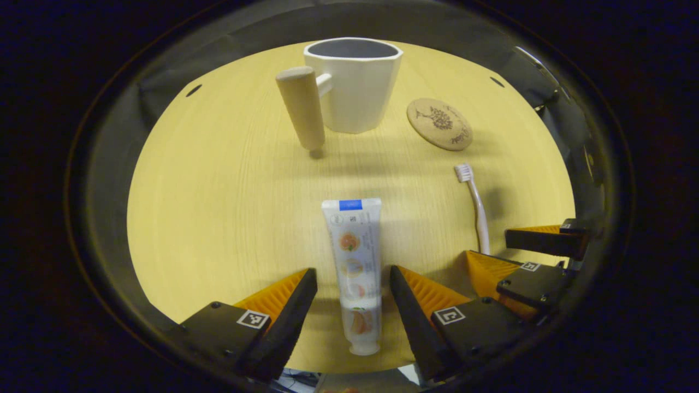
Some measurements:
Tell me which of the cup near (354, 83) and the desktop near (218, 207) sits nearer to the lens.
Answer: cup
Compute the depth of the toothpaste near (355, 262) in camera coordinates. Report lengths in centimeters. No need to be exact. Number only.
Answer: 15
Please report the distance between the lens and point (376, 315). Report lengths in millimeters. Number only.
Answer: 132
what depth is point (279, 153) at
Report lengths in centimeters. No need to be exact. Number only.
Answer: 19
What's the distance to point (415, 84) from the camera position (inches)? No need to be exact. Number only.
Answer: 9
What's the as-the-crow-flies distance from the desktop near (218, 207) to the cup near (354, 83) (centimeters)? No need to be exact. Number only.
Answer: 21
